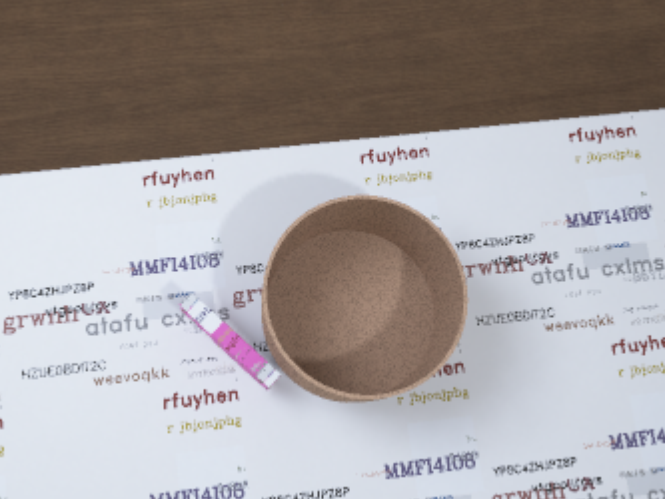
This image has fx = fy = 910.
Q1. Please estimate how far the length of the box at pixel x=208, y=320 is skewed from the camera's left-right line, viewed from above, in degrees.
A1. about 42°

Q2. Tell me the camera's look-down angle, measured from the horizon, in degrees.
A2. about 77°

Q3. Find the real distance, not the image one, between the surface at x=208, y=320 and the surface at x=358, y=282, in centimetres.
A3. about 17 centimetres

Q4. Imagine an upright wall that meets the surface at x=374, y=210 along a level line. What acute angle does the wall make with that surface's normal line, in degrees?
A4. about 89°

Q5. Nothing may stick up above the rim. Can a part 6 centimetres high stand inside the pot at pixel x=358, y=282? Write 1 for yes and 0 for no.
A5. 1

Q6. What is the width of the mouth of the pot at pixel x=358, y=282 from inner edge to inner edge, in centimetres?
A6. about 18 centimetres

